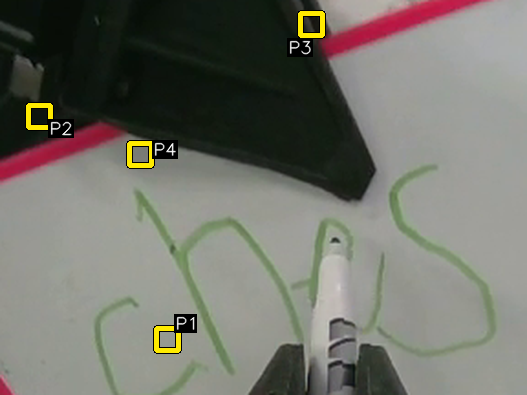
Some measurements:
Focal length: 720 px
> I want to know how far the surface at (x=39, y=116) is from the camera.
Maybe 44.6 centimeters.
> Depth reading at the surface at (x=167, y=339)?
Looks like 25.5 centimeters.
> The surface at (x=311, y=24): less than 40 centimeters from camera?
yes
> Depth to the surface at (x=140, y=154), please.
Close to 23.2 centimeters.
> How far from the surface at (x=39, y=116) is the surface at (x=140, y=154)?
Approximately 23.4 centimeters.
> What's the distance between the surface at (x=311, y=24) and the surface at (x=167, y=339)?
Looks like 12.0 centimeters.
